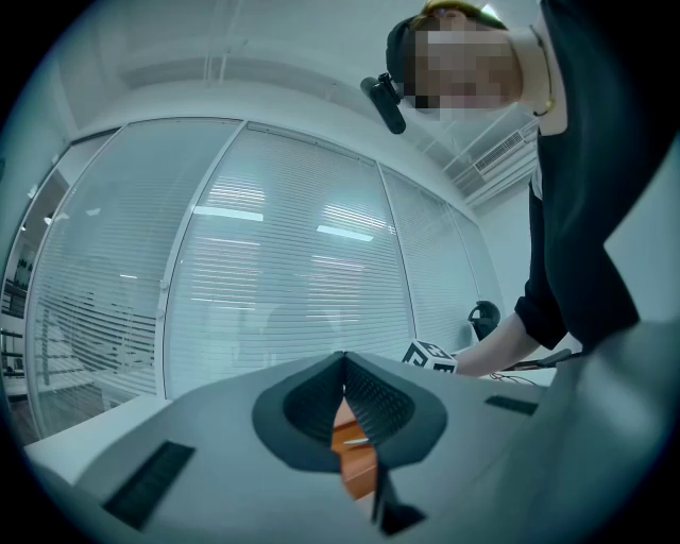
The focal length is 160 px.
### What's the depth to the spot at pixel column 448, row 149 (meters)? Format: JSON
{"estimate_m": 1.667}

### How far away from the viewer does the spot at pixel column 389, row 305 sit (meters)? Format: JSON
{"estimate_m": 0.744}

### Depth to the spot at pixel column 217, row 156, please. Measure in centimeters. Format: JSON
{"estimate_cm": 58.5}

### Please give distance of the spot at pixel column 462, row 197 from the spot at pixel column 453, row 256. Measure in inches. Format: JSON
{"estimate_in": 64.9}

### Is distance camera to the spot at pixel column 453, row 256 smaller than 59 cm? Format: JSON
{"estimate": false}

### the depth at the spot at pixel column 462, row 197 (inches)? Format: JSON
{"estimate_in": 79.9}

